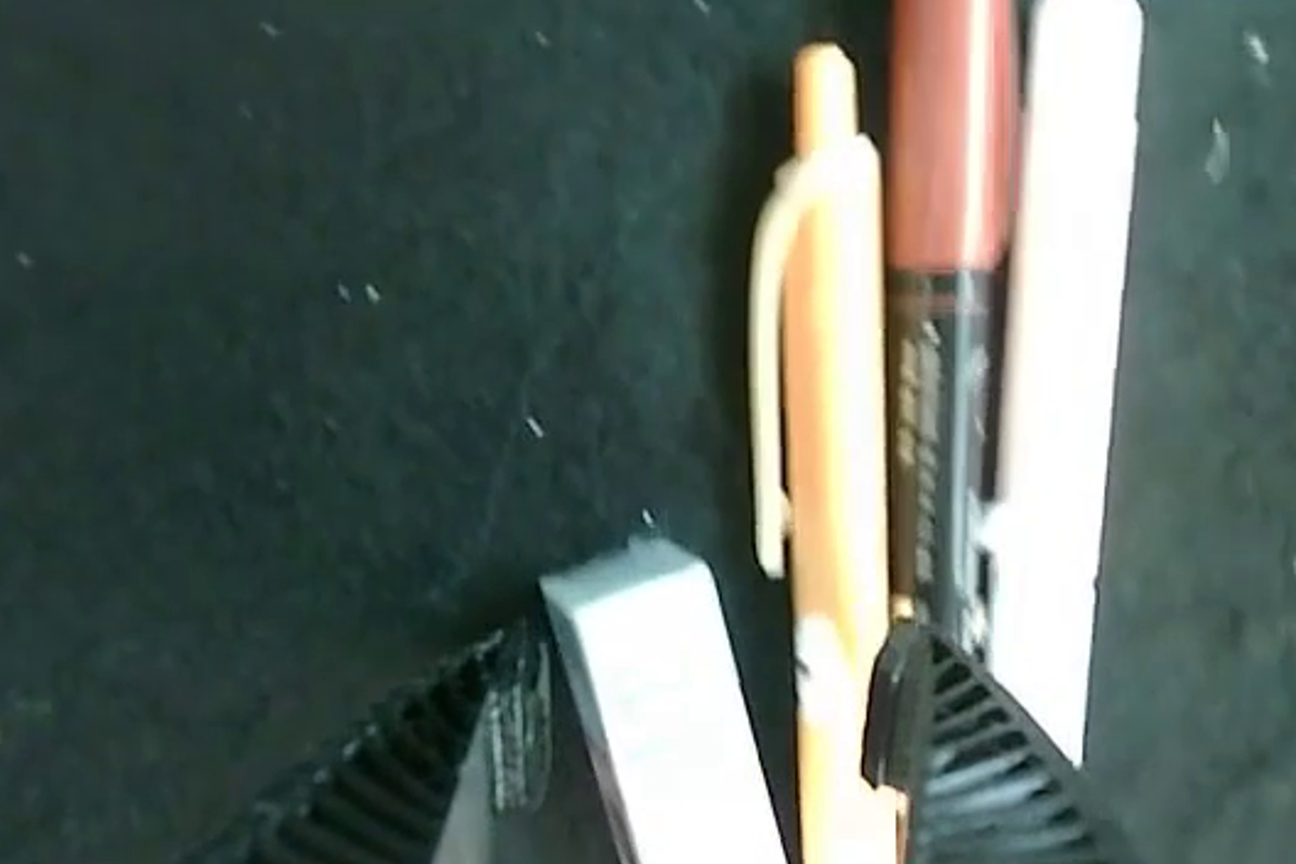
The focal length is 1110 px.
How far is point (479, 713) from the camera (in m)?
0.114
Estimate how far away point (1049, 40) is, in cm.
14.2
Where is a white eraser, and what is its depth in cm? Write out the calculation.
Position in the image: (666, 830)
Edge pixels: (615, 829), (766, 786)
Apparent size = sqrt((766 - 615)**2 + (829 - 786)**2) = 157 px
Physical size ~ 1.9 cm
Depth = focal length * physical size / apparent size = 1110 * 1.9 / 157 = 13.4 cm
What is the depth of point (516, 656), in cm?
12.8
